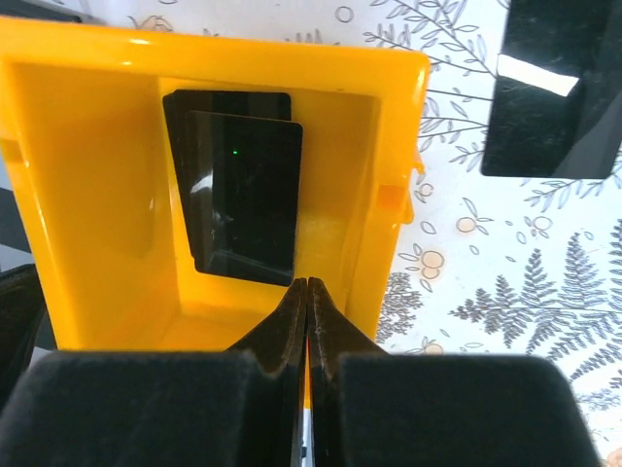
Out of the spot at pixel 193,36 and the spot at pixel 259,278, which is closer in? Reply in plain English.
The spot at pixel 193,36, by the look of it.
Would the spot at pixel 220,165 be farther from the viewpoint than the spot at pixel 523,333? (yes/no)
no
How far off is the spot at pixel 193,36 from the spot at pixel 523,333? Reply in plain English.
I get 20.7 centimetres.
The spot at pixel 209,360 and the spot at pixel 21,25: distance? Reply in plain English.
I get 11.1 centimetres.
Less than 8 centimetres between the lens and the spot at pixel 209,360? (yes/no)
yes
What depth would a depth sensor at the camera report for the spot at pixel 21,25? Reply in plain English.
9.6 centimetres from the camera.
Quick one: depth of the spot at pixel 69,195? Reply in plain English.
Estimated at 12.9 centimetres.
